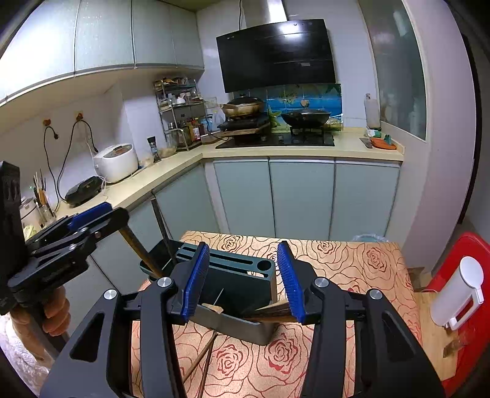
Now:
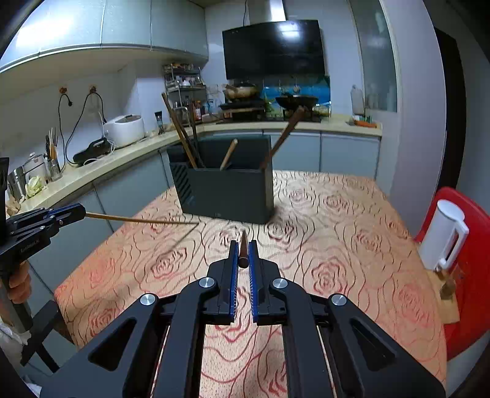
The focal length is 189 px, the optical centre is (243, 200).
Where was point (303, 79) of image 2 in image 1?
[310, 89]
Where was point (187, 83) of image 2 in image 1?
[182, 100]
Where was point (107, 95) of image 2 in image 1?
[95, 121]
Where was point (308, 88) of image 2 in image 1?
[317, 100]
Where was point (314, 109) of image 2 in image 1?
[325, 124]
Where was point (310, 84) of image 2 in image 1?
[319, 93]
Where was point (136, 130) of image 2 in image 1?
[128, 163]
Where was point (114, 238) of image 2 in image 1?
hidden
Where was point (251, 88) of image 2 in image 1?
[253, 104]
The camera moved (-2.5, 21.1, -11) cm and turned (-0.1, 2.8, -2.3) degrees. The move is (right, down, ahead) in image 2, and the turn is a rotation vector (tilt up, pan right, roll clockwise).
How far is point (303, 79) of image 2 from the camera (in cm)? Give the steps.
Same point in image 1: (310, 89)
Lens distortion: too large to triangulate
Depth: about 131.7 cm
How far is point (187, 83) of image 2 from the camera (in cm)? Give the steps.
Same point in image 1: (182, 100)
Lens distortion: too large to triangulate
Depth: about 136.0 cm
